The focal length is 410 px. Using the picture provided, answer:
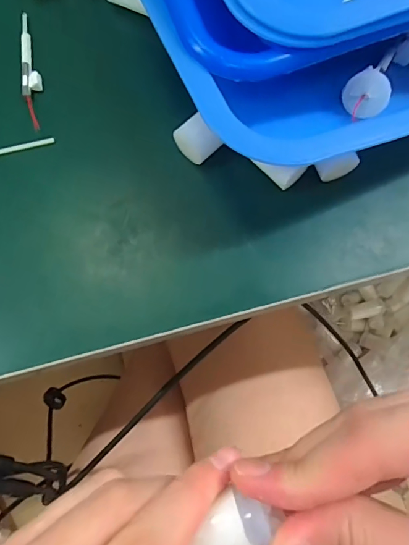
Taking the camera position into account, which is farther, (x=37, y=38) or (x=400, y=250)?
(x=37, y=38)

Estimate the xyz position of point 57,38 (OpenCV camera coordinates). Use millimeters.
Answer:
(-91, -144, 251)

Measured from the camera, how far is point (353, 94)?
19.6cm

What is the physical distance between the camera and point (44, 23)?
0.252 m

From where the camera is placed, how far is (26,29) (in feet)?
0.803

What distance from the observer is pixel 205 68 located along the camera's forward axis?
0.557 feet

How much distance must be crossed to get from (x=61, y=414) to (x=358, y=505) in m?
0.524

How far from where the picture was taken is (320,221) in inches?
8.62

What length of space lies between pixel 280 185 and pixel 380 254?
0.213 ft

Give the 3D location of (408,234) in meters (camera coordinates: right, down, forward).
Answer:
(0.107, -0.020, 0.214)

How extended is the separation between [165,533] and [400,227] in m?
0.182

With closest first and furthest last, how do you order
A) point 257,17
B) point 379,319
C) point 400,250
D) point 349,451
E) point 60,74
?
point 349,451, point 257,17, point 400,250, point 60,74, point 379,319

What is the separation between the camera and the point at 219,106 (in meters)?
0.167

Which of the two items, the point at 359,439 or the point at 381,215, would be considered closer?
the point at 359,439

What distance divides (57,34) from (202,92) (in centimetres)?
14.4

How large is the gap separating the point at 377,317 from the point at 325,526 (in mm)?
475

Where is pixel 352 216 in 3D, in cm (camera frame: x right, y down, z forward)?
(7.9, -3.0, 21.7)

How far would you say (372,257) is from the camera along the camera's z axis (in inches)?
8.52

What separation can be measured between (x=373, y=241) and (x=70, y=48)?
215mm

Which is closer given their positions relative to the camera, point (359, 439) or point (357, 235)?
point (359, 439)

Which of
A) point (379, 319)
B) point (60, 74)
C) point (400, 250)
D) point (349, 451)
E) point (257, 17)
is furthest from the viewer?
point (379, 319)

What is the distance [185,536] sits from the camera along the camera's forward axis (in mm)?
112

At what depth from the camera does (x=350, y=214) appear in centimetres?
21.7
